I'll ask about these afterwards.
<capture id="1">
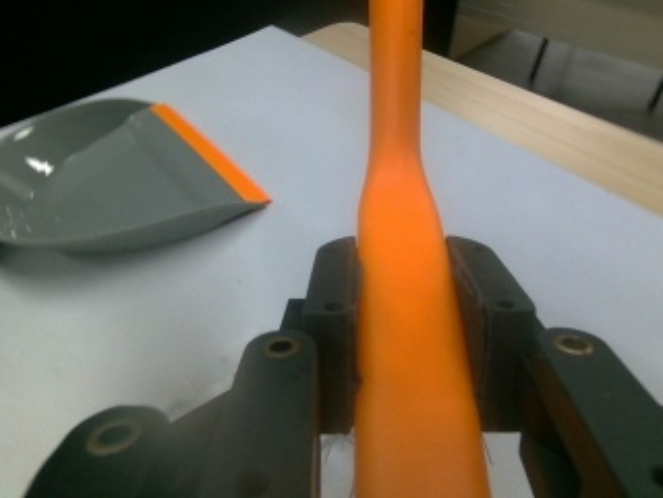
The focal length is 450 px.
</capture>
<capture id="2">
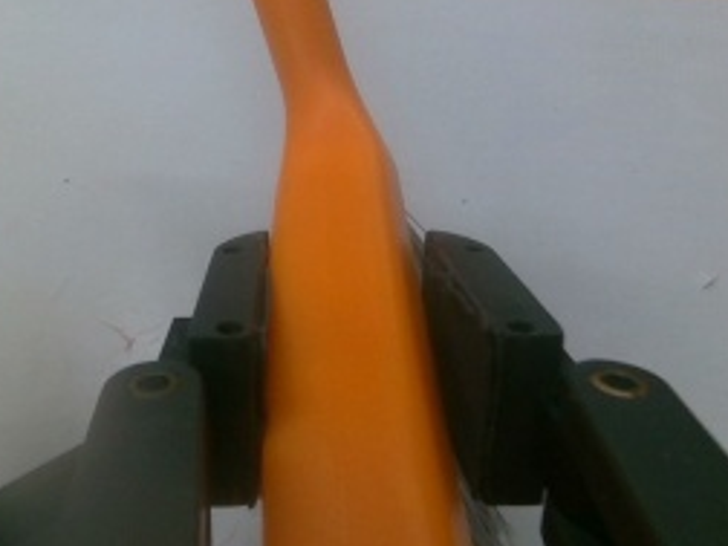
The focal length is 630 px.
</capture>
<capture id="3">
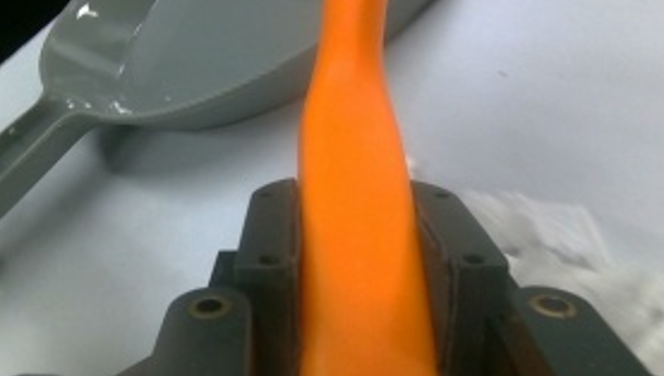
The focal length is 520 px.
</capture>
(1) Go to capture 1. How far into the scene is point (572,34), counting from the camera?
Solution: about 123.7 cm
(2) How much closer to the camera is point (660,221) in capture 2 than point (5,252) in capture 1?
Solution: 9.6 cm
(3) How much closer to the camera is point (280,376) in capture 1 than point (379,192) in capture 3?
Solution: 2.7 cm
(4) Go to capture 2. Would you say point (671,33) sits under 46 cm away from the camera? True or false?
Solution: true
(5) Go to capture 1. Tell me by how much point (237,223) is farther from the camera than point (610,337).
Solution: about 8.7 cm
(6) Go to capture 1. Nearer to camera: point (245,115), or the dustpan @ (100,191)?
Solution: the dustpan @ (100,191)
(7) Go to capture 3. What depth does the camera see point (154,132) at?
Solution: about 23.0 cm
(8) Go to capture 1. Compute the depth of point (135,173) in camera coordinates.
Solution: about 33.4 cm
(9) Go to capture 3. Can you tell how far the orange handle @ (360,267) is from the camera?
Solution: about 8.3 cm
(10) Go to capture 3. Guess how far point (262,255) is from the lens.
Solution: about 7.9 cm
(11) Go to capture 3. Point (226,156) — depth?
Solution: about 20.6 cm
